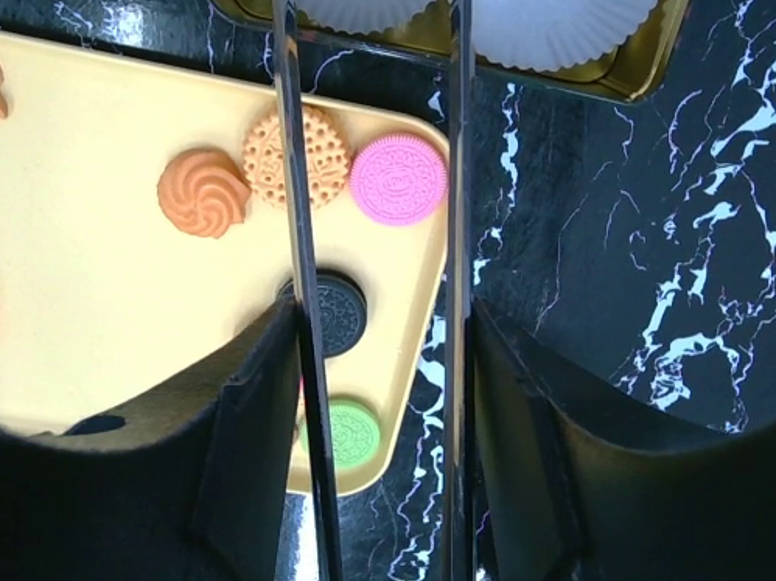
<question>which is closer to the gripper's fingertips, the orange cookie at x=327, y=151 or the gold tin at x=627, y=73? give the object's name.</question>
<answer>The orange cookie</answer>
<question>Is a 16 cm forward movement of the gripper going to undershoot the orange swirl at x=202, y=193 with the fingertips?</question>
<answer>No</answer>
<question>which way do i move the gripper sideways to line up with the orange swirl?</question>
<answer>Left</answer>
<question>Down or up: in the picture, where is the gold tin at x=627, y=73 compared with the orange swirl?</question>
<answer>Up</answer>
